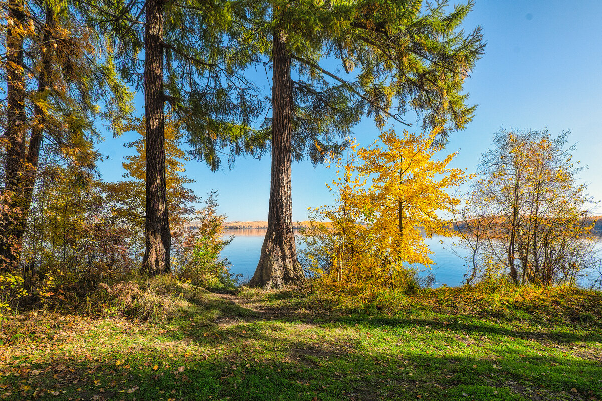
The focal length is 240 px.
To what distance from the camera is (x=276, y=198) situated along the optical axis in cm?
677

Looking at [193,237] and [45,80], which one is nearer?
[45,80]

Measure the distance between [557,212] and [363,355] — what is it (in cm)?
666

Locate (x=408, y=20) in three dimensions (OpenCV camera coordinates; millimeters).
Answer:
(2719, -4541, 5977)

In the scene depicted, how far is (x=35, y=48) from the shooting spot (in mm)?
3982

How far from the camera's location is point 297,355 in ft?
10.5

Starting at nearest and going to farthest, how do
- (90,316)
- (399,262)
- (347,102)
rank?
(90,316), (399,262), (347,102)

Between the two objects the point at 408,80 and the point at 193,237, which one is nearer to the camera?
the point at 408,80

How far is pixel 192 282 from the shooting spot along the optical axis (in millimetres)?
6695

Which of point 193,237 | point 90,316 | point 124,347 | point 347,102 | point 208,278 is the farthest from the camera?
point 193,237

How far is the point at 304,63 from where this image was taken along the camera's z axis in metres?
8.30

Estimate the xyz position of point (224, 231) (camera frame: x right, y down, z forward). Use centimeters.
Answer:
(-353, 142, 1098)

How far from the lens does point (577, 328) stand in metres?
4.28

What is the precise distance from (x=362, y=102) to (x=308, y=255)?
18.6ft

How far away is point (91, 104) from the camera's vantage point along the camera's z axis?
6730 mm

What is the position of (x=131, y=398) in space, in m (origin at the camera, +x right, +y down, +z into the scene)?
(-1.54, 1.81, 2.16)

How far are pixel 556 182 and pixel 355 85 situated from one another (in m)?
6.24

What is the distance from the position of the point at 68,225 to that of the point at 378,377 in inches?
236

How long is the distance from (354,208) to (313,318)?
2.67 metres

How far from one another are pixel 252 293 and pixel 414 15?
8157 mm

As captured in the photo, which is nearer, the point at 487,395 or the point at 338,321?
the point at 487,395

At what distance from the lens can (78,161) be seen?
423 centimetres

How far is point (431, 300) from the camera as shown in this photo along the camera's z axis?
5.25 metres
